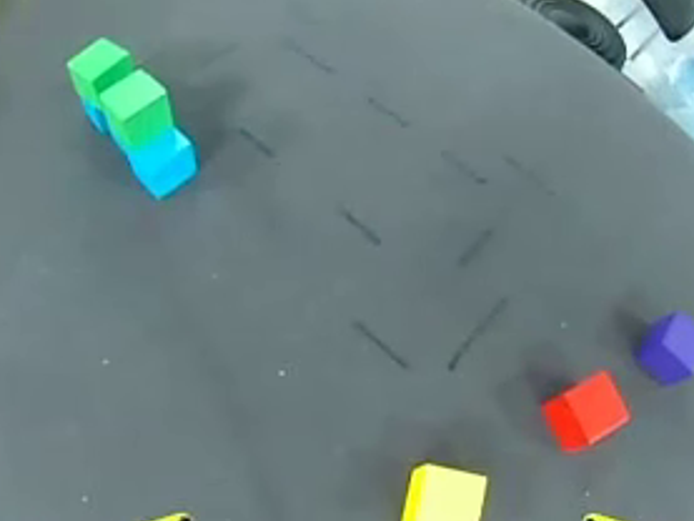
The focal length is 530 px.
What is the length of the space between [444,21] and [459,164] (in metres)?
0.16

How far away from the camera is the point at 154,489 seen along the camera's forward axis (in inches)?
9.18

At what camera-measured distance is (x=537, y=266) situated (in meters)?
0.31

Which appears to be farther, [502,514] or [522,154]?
[522,154]

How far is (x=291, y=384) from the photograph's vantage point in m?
0.26

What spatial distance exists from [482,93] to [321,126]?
0.410 ft

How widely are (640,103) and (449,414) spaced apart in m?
0.33

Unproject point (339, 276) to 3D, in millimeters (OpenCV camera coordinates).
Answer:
(-4, 9, 294)

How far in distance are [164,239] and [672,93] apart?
1201 mm

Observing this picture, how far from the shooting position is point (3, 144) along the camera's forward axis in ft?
1.05

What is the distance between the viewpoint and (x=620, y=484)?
253mm

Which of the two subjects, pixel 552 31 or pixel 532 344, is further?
pixel 552 31

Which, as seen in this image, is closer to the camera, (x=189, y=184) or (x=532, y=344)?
(x=532, y=344)

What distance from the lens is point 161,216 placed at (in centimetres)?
30.2

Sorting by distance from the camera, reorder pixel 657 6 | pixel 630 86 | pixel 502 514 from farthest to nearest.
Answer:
pixel 657 6 → pixel 630 86 → pixel 502 514

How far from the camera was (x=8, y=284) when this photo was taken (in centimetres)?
27.4

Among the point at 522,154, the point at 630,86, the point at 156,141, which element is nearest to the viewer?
the point at 156,141

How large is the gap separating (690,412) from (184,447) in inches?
11.94

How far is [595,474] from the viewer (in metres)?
0.26

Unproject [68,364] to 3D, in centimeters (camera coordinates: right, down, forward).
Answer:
(-15.3, 5.1, 25.7)

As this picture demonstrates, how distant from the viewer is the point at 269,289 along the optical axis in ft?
0.94

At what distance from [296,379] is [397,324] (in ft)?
0.20

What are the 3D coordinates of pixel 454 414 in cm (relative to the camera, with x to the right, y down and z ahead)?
(5.6, 8.0, 26.4)
